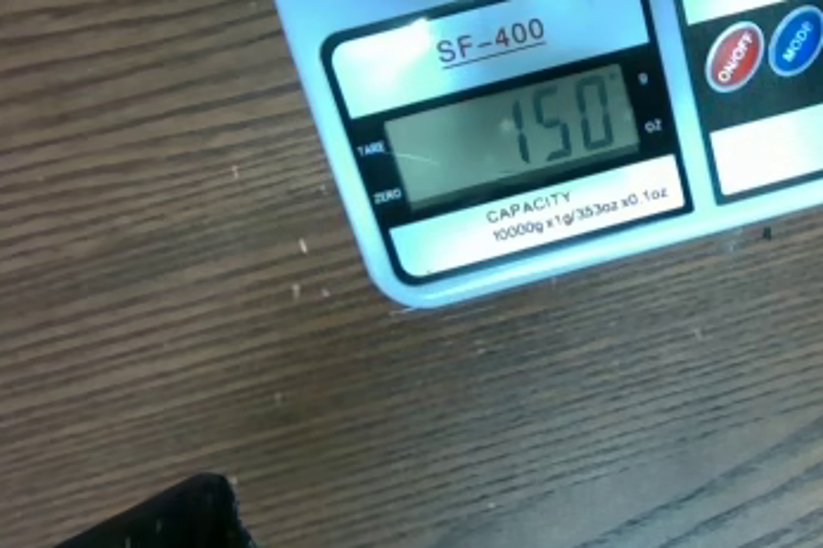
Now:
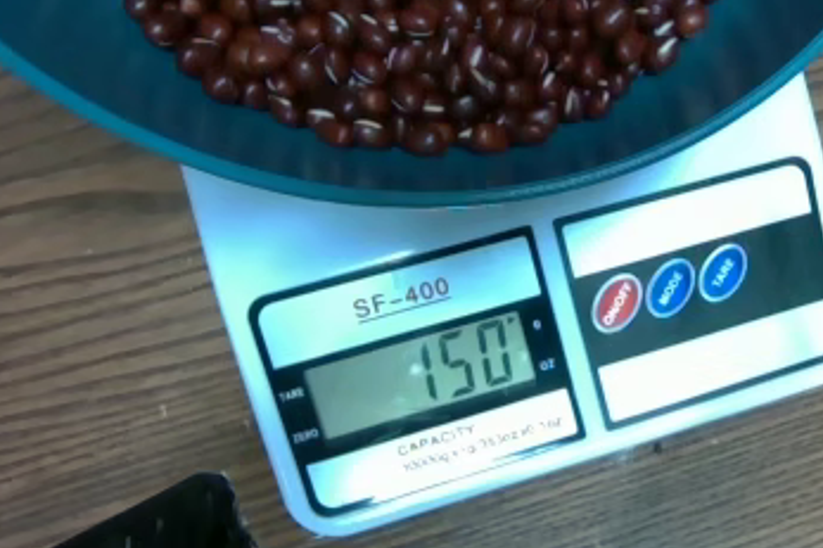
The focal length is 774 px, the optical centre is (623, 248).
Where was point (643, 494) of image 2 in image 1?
[749, 283]
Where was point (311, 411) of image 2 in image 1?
[393, 169]
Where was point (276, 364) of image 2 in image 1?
[353, 113]
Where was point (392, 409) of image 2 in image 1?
[481, 170]
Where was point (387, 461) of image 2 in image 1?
[476, 228]
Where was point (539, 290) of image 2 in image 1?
[647, 37]
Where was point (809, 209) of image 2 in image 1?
out of view
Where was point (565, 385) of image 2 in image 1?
[672, 151]
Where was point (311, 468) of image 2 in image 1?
[395, 232]
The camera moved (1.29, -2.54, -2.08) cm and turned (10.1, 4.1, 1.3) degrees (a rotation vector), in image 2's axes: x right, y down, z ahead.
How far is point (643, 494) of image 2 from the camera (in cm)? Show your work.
Match in image 1: (749, 283)
Lens distortion: small
Without the rotation = (749, 283) rotated by (-10.1, -4.1, -1.3) degrees = (697, 419)
Parallax in y = 419 − 494 = -75 px
Pixels from centre = 419 − 248 = 171 px
Depth = (focal length × move down − pixels from centre × move ahead) ÷ parallax = (774 × (-2.54) − 171 × (-2.08)) ÷ (-75) = (-1965.96 − (-355.68)) ÷ (-75) = -1610.28 ÷ (-75) = 21.5 cm
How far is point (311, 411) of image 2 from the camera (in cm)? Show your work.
Match in image 1: (393, 169)
Lens distortion: small
Without the rotation = (393, 169) rotated by (-10.1, -4.1, -1.3) degrees = (331, 312)
Parallax in y = 312 − 411 = -99 px
Pixels from centre = 312 − 248 = 64 px
Depth = (focal length × move down − pixels from centre × move ahead) ÷ parallax = (774 × (-2.54) − 64 × (-2.08)) ÷ (-99) = (-1965.96 − (-133.12)) ÷ (-99) = -1832.84 ÷ (-99) = 18.5 cm
